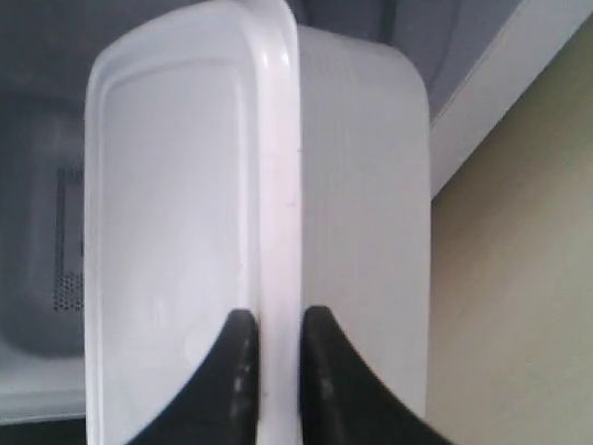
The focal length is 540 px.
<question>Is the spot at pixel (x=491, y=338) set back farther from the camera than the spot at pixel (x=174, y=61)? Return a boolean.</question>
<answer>True</answer>
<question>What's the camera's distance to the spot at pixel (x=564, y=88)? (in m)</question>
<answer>0.231</answer>
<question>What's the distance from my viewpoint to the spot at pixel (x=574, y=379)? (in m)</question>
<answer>0.219</answer>
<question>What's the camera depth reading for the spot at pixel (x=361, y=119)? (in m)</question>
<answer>0.152</answer>
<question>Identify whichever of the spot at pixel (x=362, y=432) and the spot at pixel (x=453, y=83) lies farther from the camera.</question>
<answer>spot at pixel (x=453, y=83)</answer>
